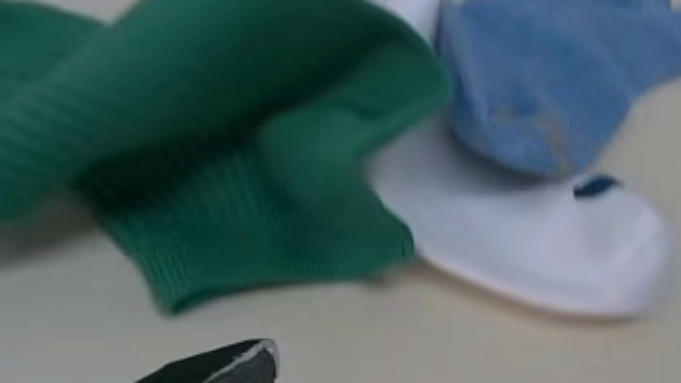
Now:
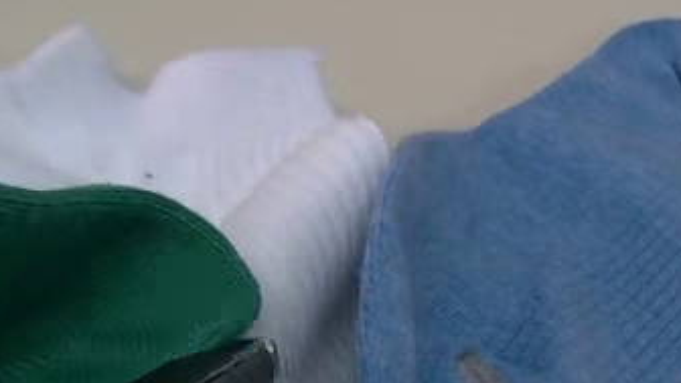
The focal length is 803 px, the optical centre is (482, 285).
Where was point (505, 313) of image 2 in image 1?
[508, 90]
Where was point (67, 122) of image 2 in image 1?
hidden
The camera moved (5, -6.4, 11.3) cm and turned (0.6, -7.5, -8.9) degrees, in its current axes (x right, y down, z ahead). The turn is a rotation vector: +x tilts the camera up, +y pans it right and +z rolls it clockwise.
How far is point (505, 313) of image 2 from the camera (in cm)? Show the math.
Match in image 1: (508, 90)
Lens distortion: small
Without the rotation = (508, 90) rotated by (-0.6, 7.5, 8.9) degrees = (643, 111)
Shift in y = 111 - 313 = -202 px
Pixels from centre = 111 - 285 = -174 px
Depth = (focal length * move down - pixels from centre * move ahead) / shift = (803 * (-6.4) - (-174) * 11.3) / (-202) = (-5139.2 - (-1966.2)) / (-202) = -3173 / (-202) = 15.7 cm
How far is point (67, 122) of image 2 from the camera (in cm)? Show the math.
Match in image 1: hidden, so can't triangulate
Estimated depth ≈ 15.6 cm
